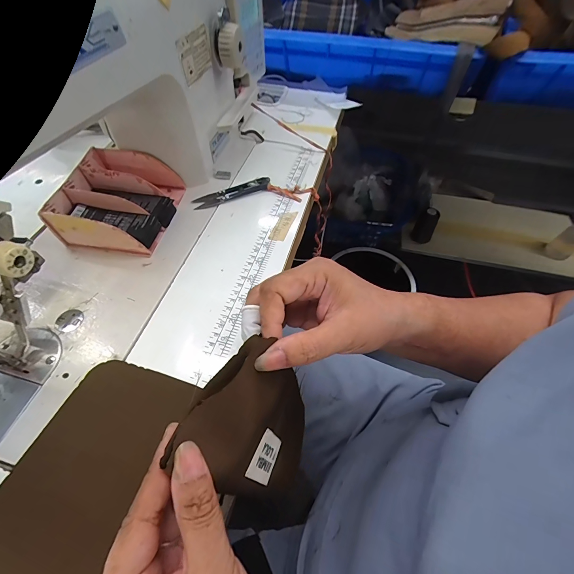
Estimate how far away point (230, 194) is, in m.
0.396
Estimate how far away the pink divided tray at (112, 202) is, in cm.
36.1
